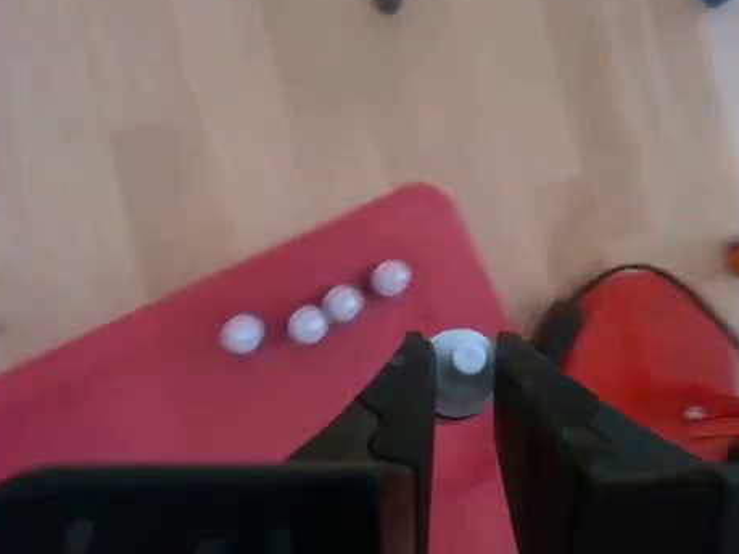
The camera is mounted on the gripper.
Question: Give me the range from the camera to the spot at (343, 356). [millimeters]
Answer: 299 mm

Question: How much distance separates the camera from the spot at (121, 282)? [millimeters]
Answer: 277 mm

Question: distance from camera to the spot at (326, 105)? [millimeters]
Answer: 308 mm

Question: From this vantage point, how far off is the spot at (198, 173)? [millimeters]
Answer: 289 mm

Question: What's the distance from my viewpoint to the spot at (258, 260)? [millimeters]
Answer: 293 mm

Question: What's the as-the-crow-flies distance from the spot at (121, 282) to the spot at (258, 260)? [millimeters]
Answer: 68 mm

